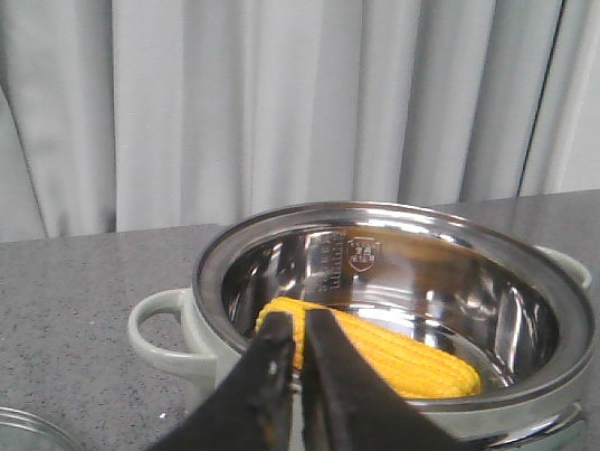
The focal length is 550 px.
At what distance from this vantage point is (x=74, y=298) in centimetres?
55.9

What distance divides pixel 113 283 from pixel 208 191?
0.184 metres

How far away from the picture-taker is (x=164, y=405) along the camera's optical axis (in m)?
0.428

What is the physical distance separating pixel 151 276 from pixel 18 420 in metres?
0.219

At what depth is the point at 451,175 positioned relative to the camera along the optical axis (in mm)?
839

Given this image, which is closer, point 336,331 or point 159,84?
point 336,331

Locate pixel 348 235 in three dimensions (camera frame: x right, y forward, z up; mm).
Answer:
(38, 435, -8)

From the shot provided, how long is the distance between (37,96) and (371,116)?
420mm

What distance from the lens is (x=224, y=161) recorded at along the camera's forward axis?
0.707 m

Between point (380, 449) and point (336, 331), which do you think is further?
point (336, 331)

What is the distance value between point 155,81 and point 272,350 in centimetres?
59.1

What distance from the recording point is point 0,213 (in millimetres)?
642

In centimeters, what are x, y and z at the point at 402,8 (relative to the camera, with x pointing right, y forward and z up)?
(13.1, 70.1, 27.6)

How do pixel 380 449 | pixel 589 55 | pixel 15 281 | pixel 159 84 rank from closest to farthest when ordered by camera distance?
1. pixel 380 449
2. pixel 15 281
3. pixel 159 84
4. pixel 589 55

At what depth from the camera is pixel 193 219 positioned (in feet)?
2.387

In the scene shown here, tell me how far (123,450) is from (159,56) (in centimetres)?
41.7

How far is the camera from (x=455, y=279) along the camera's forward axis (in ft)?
1.388

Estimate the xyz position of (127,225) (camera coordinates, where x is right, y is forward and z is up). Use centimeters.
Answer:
(-21.9, 70.0, 0.0)

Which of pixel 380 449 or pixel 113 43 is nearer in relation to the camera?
pixel 380 449

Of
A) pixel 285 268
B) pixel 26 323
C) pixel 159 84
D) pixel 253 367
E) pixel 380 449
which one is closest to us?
pixel 380 449

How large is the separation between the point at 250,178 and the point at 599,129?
55.5 cm

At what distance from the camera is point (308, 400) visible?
98 mm

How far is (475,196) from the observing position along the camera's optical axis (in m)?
0.904
